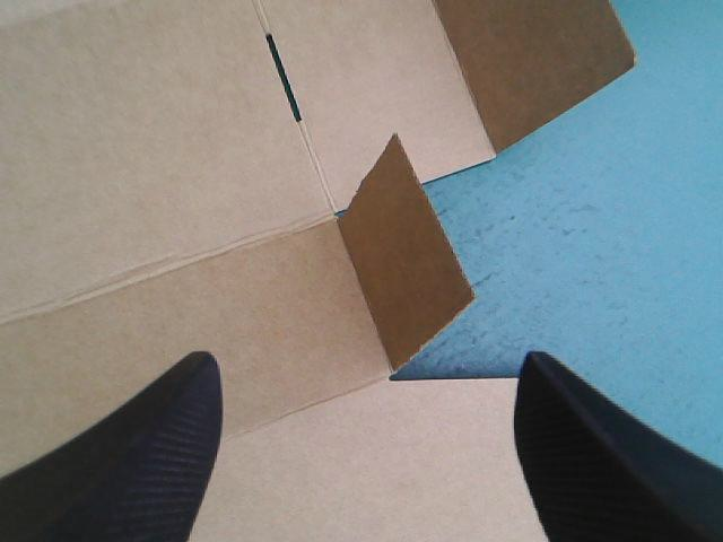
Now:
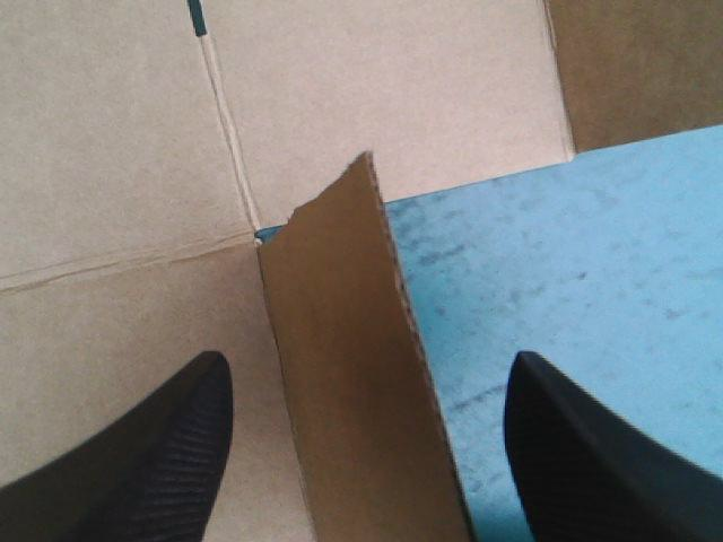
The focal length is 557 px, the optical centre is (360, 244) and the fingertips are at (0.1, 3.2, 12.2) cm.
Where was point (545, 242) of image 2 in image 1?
[489, 202]
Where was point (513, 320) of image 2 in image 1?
[479, 245]
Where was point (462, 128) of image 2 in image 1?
[435, 149]
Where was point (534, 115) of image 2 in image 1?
[471, 138]
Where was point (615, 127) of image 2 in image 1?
[509, 134]
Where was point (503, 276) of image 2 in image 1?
[470, 222]
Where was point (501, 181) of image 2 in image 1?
[460, 173]
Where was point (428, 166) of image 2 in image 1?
[421, 169]
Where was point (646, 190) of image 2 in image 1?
[538, 169]
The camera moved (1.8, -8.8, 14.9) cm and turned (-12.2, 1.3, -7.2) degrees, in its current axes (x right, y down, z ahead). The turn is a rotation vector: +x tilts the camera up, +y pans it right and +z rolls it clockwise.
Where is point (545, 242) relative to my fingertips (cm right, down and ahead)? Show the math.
In image 1: (489, 202)
Lens distortion: small
Without the rotation = (489, 202) rotated by (12.2, -1.3, 7.2) degrees = (492, 96)
Parallax in y = 96 - 242 = -146 px
Pixels from centre = 96 - 244 = -148 px
Depth = (focal length * move down - pixels from centre * move ahead) / parallax = (557 * (-8.8) - (-148) * 14.9) / (-146) = (-4901.6 - (-2205.2)) / (-146) = -2696.4 / (-146) = 18.5 cm
Right of the camera = (x - centre x) * depth / focal length = (545 - 360) * 18.5 / 557 = 6.1 cm
Down from the camera = (y - centre y) * depth / focal length = (242 - 244) * 18.5 / 557 = -0.1 cm
Offset = (right, down, depth) - fingertips = (6.1, -0.1, 18.5) - (0.1, 3.2, 12.2) = (6.0, -3.3, 6.3) cm
Between the fingers? no
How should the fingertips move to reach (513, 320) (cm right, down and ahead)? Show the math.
In image 1: (479, 245)
Lens distortion: small
Without the rotation = (479, 245) rotated by (12.2, -1.3, 7.2) degrees = (475, 140)
Parallax in y = 140 - 320 = -180 px
Pixels from centre = 140 - 244 = -104 px
Depth = (focal length * move down - pixels from centre * move ahead) / parallax = (557 * (-8.8) - (-104) * 14.9) / (-180) = (-4901.6 - (-1549.6)) / (-180) = -3352 / (-180) = 18.6 cm
Right of the camera = (x - centre x) * depth / focal length = (513 - 360) * 18.6 / 557 = 5.1 cm
Down from the camera = (y - centre y) * depth / focal length = (320 - 244) * 18.6 / 557 = 2.5 cm
Offset = (right, down, depth) - fingertips = (5.1, 2.5, 18.6) - (0.1, 3.2, 12.2) = (5.0, -0.7, 6.4) cm
Between the fingers? no
